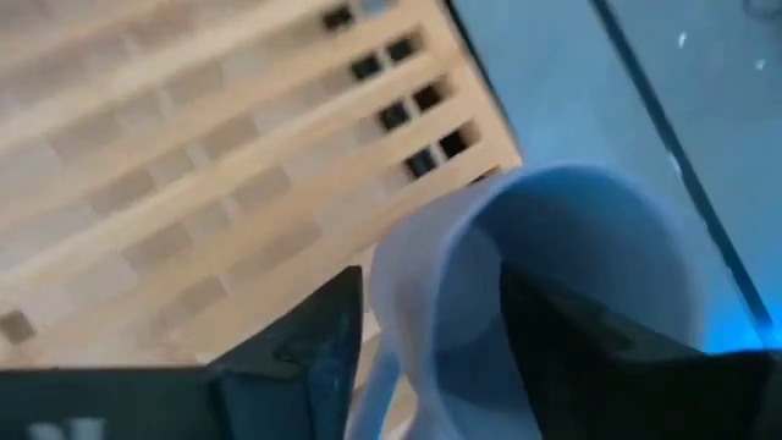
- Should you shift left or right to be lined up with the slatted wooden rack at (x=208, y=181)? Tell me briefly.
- My answer: left.
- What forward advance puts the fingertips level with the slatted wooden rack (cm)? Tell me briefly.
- 8.2 cm forward.
